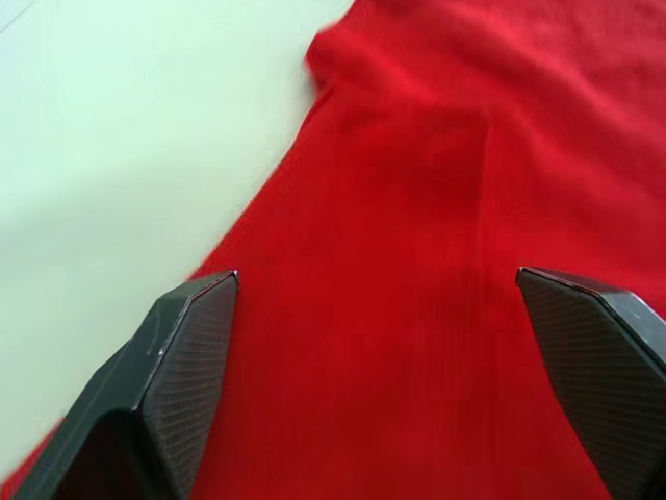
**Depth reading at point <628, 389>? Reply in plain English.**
The depth is 6.3 centimetres.

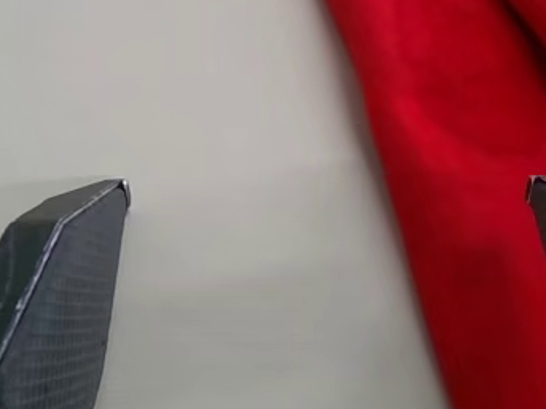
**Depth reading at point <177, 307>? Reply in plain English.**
The depth is 9.9 centimetres.

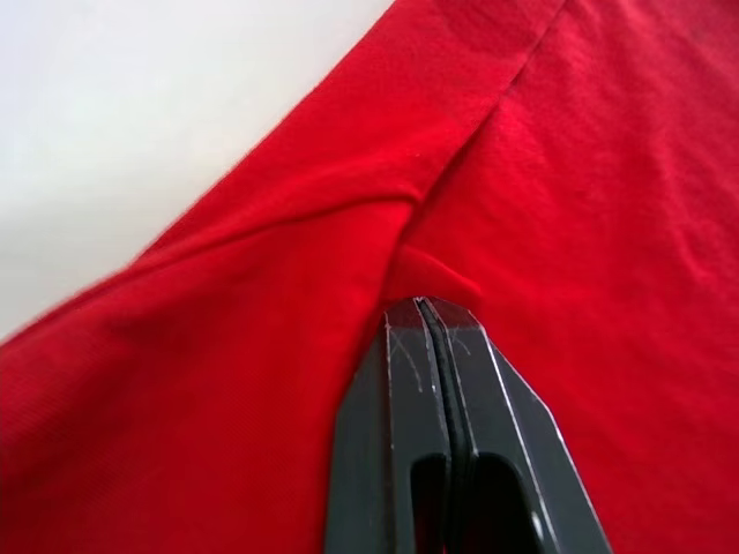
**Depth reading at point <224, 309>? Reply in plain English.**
The depth is 8.8 centimetres.

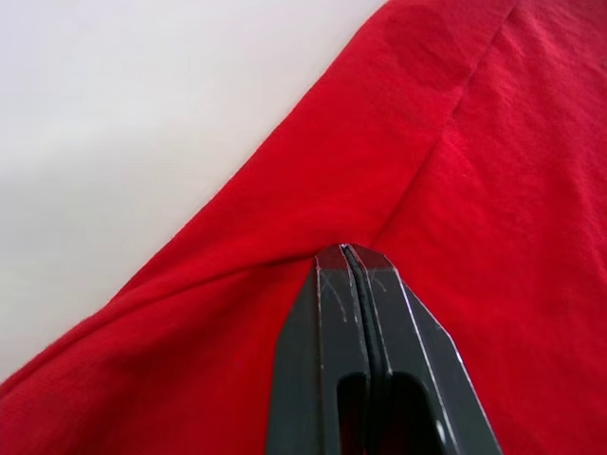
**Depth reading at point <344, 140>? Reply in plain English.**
The depth is 11.9 centimetres.

